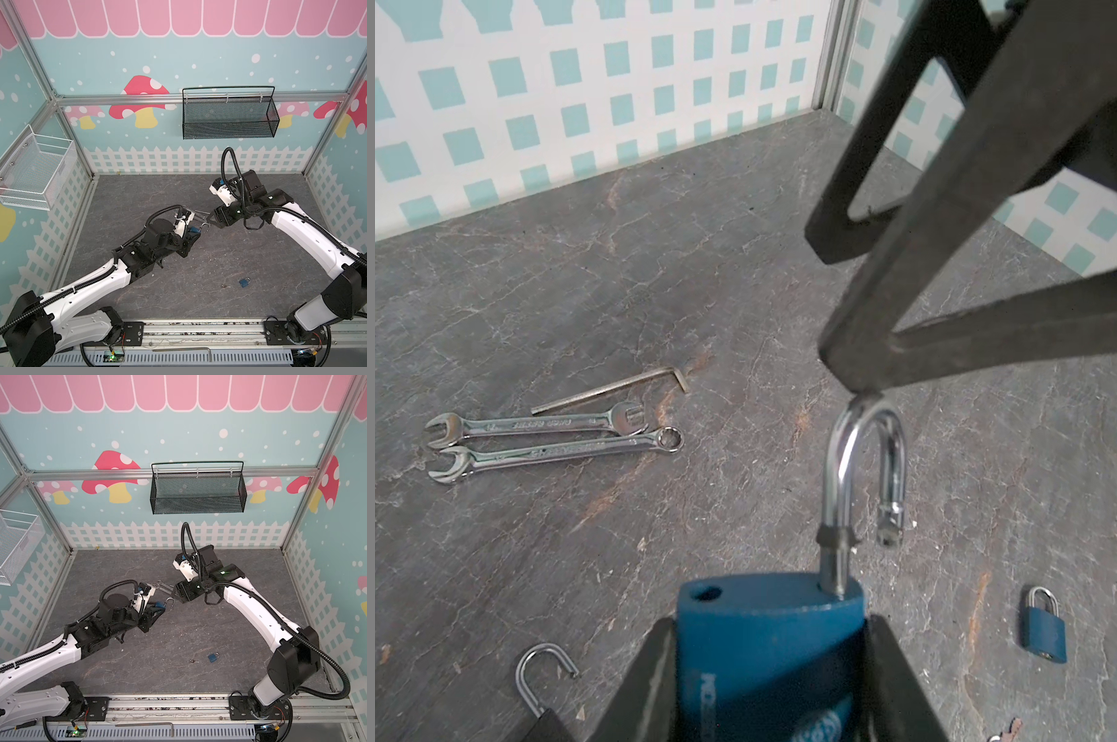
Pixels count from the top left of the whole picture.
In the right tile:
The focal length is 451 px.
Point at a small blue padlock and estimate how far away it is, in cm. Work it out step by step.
Location: (1043, 624)
Opposite edges: (1041, 585), (1046, 658)
Span in the image = sqrt((1046 - 1041)**2 + (658 - 585)**2) = 73 px
Actual span ~ 4.6 cm
Distance from the camera = focal length * actual span / span in the image = 451 * 4.6 / 73 = 28.4 cm
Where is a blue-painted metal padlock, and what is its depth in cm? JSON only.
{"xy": [766, 684], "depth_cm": 8.5}
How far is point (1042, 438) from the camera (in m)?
0.398
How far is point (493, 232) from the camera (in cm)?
44.3
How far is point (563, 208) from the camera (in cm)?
48.1
